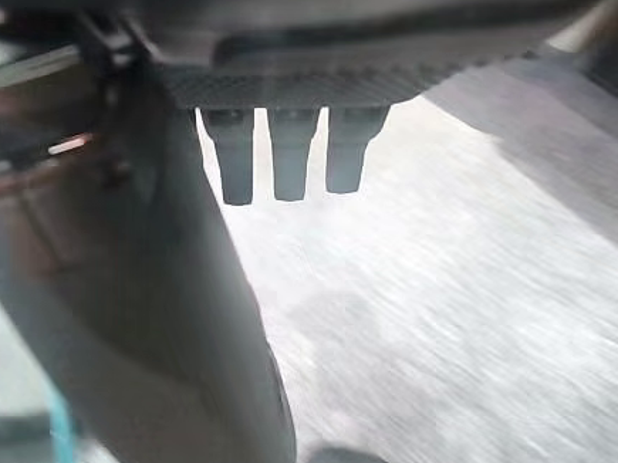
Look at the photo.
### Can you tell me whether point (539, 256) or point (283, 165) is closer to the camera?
Point (283, 165)

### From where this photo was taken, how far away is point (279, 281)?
About 58.8 cm

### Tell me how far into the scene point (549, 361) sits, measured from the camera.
About 52.8 cm

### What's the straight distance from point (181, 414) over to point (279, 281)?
About 52.0 cm

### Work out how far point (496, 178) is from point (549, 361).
About 24.0 cm

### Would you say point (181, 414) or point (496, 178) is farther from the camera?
Point (496, 178)

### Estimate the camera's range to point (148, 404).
About 6.7 cm

